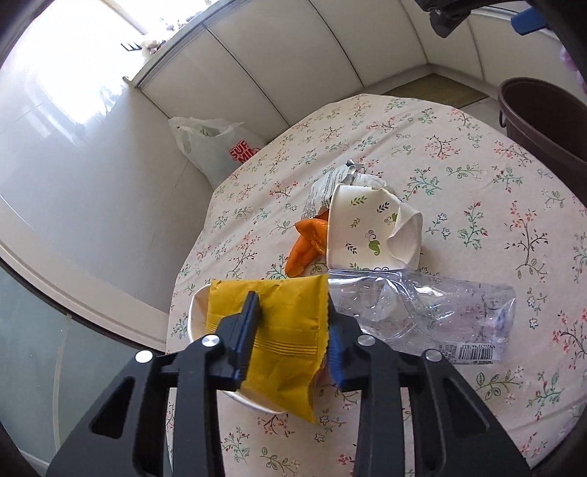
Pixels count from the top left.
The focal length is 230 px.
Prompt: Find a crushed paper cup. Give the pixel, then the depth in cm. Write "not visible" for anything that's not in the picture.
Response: (367,228), 19.0 cm

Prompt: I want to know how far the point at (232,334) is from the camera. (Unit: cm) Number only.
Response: 8.3

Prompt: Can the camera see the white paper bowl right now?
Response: Yes.

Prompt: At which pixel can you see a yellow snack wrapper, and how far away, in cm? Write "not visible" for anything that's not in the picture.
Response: (279,330), 10.2 cm

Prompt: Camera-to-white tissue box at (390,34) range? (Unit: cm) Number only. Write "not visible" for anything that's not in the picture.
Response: not visible

